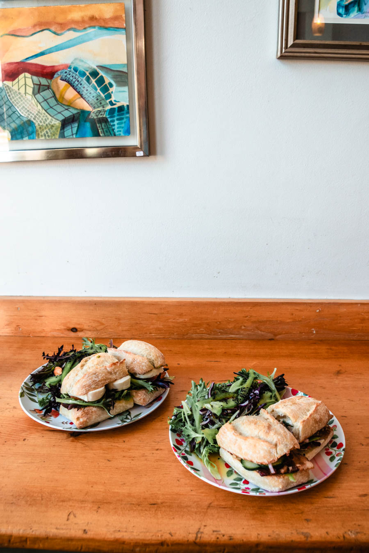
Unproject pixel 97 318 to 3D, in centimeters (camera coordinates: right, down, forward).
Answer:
(-30, 15, 132)

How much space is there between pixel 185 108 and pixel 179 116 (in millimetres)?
31

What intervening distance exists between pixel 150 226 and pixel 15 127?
0.53m

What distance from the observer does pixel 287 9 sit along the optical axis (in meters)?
1.09

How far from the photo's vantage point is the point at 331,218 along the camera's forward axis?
1.26 metres

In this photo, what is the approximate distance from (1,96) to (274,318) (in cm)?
114

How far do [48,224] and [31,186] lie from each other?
134 mm

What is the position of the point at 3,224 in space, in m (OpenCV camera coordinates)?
(-0.64, -0.18, 1.33)

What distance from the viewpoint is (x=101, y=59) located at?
45.4 inches

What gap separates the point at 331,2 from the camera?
109cm

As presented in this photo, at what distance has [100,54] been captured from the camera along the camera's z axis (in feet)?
3.78

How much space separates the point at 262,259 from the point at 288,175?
0.94 ft

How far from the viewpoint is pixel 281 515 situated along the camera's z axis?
2.01 ft

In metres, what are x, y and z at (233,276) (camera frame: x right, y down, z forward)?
(0.17, 0.00, 1.32)

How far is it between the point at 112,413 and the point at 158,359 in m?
0.17

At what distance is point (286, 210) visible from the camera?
126 cm

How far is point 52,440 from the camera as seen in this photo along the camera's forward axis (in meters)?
0.81

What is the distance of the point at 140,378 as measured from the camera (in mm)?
903
